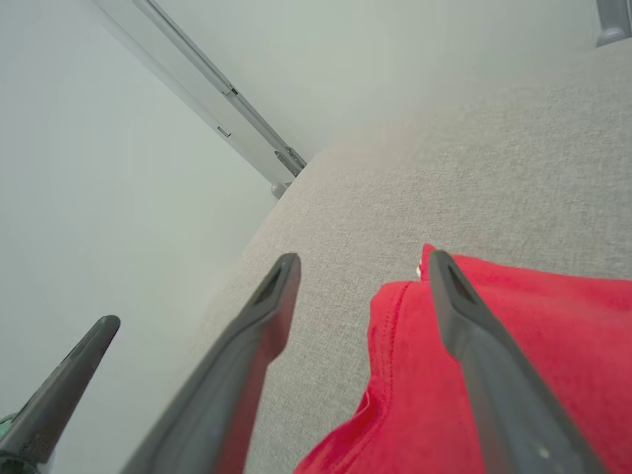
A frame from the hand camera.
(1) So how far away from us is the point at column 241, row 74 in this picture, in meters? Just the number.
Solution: 1.049
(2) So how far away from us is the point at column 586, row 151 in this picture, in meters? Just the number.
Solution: 0.189
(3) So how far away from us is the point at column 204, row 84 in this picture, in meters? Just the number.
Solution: 0.948
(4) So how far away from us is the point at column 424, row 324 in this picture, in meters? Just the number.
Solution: 0.161
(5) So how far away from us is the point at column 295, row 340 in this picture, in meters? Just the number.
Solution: 0.284
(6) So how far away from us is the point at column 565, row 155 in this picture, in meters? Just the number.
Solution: 0.198
